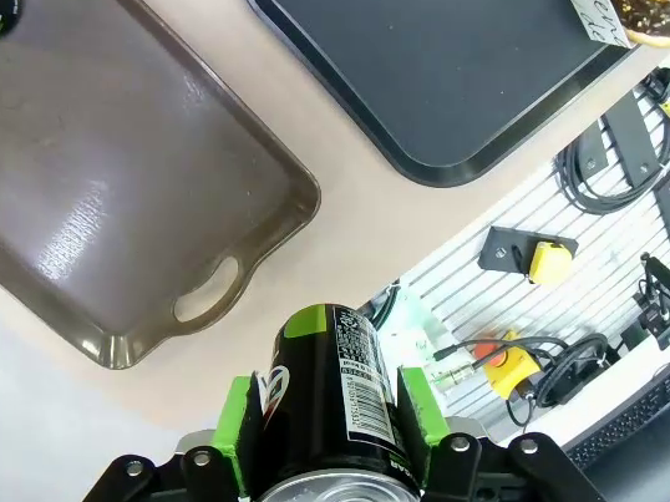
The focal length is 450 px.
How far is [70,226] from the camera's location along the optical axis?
1.137ft

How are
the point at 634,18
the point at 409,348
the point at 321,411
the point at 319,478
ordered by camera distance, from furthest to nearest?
the point at 409,348
the point at 634,18
the point at 321,411
the point at 319,478

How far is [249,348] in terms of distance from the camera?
0.44m

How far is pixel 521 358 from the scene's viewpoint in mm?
635

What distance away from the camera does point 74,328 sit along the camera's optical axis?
38.9 centimetres

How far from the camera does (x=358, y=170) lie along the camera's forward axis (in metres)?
0.36

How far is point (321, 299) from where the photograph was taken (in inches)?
16.47

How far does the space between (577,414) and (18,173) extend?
93.5 cm

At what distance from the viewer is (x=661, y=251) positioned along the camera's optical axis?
0.64m

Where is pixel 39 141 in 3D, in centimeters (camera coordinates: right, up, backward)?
(-24.0, 9.0, -30.6)

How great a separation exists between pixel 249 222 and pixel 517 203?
37.0cm

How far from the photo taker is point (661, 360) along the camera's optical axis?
699mm

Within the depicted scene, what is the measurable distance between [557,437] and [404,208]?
2.246ft

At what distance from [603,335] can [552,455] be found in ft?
2.35

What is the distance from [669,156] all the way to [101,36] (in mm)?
726

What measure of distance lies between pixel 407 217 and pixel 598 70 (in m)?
0.22

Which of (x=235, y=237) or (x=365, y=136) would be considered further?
(x=235, y=237)

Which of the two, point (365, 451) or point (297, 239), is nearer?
point (365, 451)

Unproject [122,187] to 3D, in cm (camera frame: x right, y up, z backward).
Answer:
(-17.2, 5.2, -33.7)

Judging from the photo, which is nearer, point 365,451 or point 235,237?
point 365,451

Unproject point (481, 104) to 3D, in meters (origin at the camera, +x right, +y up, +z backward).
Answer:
(0.118, 0.118, -0.338)

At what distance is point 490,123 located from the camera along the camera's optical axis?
0.35 meters

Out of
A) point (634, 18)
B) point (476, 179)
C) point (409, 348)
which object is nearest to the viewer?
point (634, 18)
